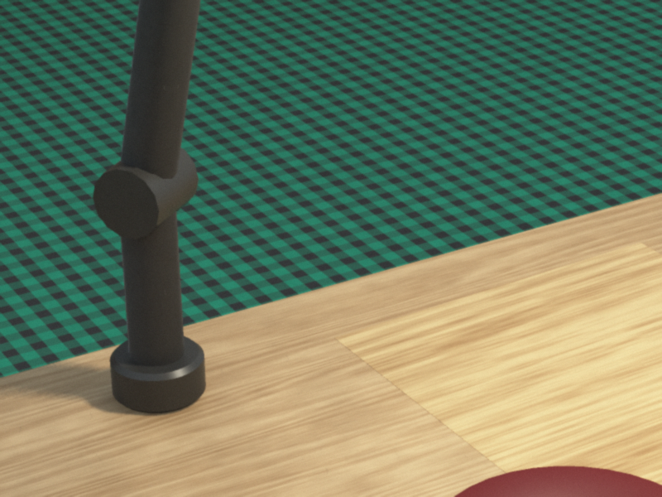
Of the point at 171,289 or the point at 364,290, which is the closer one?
the point at 171,289

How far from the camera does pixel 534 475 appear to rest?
1.48m

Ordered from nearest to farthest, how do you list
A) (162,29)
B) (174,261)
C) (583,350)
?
(162,29) < (174,261) < (583,350)

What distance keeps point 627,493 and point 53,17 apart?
290.1cm

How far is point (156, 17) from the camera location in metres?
1.45

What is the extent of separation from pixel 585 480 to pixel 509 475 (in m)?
0.05

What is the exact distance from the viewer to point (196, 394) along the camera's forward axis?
1603 mm

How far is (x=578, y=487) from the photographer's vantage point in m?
1.47

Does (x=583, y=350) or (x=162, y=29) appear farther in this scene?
(x=583, y=350)

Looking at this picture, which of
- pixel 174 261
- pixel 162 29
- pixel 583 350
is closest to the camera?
pixel 162 29

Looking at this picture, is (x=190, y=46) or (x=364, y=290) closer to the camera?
(x=190, y=46)

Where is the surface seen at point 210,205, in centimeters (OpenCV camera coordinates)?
(-19.6, -6.9, 338.6)

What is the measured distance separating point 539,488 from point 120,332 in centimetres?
160.3

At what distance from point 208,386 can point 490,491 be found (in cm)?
27.3

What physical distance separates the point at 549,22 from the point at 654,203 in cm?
223.7

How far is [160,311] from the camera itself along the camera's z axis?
1570mm

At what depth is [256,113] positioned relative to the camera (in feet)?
12.23

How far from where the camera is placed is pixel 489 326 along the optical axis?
5.603ft

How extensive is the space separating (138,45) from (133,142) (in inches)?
2.99

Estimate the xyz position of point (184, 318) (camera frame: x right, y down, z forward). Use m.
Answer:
(-0.215, 0.102, 3.044)

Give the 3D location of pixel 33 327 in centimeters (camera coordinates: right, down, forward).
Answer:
(-43.3, 11.5, 302.8)

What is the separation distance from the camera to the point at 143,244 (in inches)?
60.78

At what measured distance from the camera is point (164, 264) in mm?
1555
